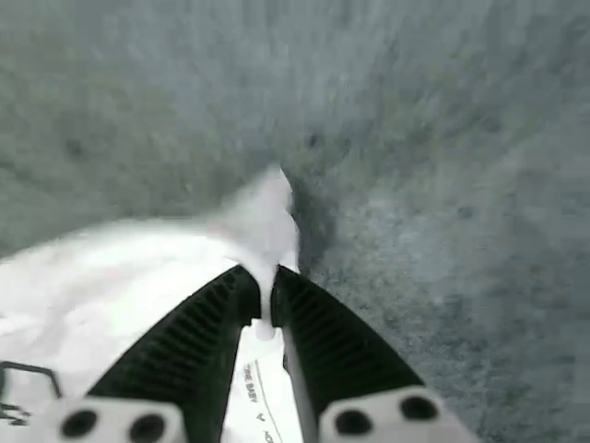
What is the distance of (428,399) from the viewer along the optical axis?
0.252 ft

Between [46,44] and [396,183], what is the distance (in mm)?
150

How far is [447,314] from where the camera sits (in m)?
0.195

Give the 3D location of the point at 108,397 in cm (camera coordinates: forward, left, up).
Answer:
(7.8, 3.4, -3.4)

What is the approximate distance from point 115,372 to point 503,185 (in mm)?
157

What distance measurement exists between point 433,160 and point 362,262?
0.054 meters

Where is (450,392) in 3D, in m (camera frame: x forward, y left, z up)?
(0.210, -0.080, -0.088)

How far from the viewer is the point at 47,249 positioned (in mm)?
195

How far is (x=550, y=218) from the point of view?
6.92 inches

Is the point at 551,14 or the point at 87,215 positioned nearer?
the point at 551,14

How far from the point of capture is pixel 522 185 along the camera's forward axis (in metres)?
0.172

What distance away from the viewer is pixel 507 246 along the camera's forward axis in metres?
0.182

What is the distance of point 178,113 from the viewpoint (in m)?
0.171

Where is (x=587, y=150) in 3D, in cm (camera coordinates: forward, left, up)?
(16.5, -11.7, 2.5)

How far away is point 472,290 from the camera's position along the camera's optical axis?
0.623 feet

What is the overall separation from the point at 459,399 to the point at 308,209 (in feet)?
0.410

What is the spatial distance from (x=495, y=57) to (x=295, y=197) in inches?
3.64

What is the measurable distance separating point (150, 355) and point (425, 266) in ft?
0.436

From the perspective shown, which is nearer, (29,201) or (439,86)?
(439,86)

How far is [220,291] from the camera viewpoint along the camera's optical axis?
0.116 m
